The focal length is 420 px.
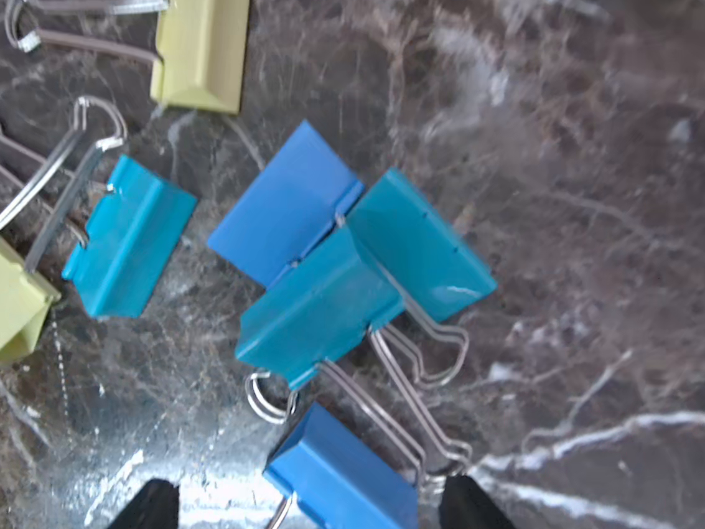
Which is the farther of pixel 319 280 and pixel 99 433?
pixel 99 433

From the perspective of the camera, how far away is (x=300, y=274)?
137 mm

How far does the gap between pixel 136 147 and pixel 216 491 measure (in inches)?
5.22

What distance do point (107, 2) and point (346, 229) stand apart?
0.430 ft

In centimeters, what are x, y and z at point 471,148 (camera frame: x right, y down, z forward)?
(4.4, -4.1, 16.5)

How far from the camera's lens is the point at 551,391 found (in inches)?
6.63

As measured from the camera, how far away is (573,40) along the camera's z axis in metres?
0.17

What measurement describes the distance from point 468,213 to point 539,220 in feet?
0.09

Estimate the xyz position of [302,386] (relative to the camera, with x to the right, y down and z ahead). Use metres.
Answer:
(-0.020, 0.045, 0.163)

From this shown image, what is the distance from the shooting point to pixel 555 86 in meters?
0.17

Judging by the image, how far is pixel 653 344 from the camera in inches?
6.70

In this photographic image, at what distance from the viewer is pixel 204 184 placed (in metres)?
0.16

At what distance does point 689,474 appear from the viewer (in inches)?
6.76

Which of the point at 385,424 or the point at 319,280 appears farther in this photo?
the point at 385,424

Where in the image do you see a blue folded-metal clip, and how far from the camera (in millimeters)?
(350,491), 144 millimeters

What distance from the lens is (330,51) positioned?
0.16 metres

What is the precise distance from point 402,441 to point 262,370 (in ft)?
0.20
